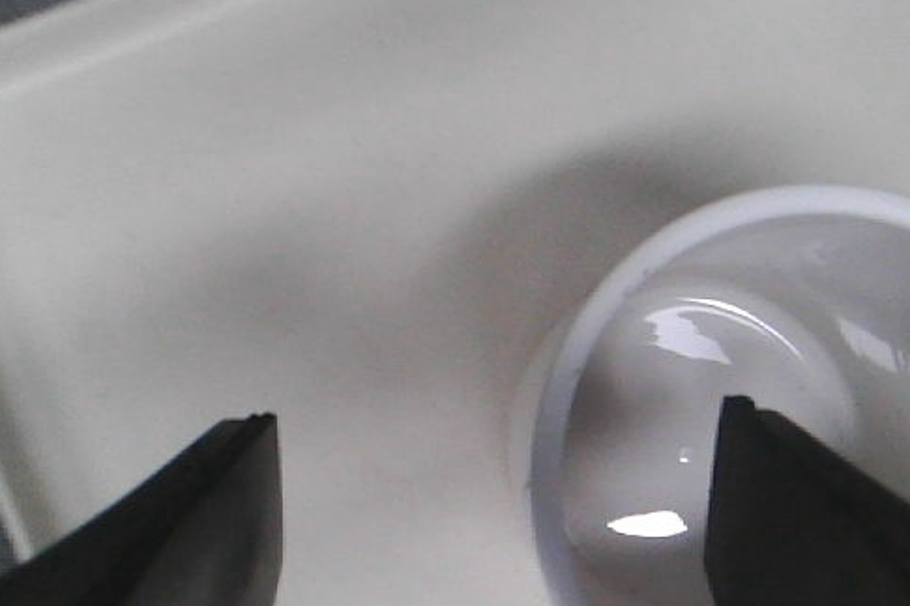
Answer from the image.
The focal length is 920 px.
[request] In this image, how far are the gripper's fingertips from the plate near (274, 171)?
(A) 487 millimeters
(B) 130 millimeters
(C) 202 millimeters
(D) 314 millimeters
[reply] (B) 130 millimeters
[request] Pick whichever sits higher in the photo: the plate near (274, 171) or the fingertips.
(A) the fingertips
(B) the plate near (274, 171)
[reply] (B) the plate near (274, 171)
